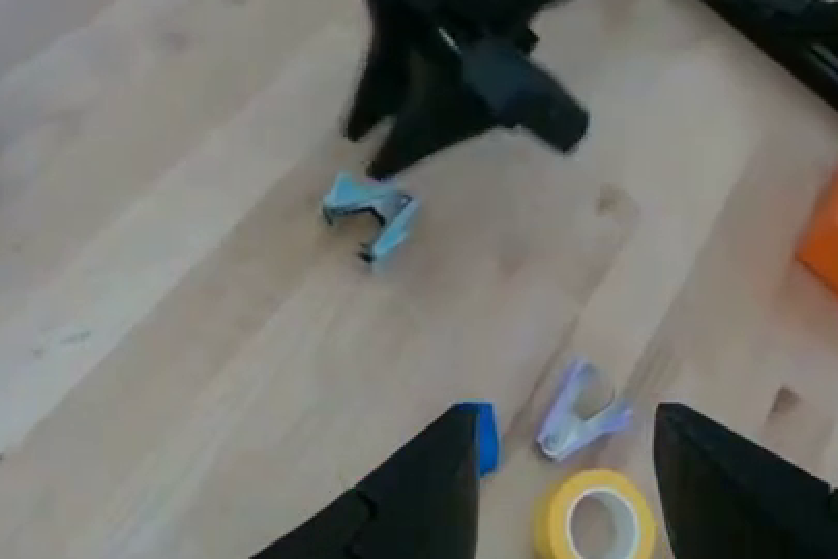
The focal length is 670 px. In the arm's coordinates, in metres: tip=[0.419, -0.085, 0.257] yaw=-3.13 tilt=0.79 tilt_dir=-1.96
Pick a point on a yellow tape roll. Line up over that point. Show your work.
Yellow tape roll: pixel (594, 531)
Spot straight below the gripper: (335, 520)
Offset right in the image ≈ 0.142 m
Offset up in the image ≈ -0.004 m
Image right, in the arm's axes = (cos(yaw), sin(yaw)) = (cos(-3.13), sin(-3.13)) = (-1.000, -0.012)
Image up, in the arm's axes = (-sin(yaw), cos(yaw)) = (0.012, -1.000)
Move = offset right * image right + offset up * image up = 0.142 * (-1.000, -0.012) + (-0.004) * (0.012, -1.000) = (-0.142, 0.002) m
New position = tip + move = (0.419, -0.085) + (-0.142, 0.002) = (0.277, -0.083) m
Distance to move = sqrt((-0.142)^2 + 0.002^2) = 0.142 m
Lined up already (within 0.02 m)? 0.142 >= 0.02, so no
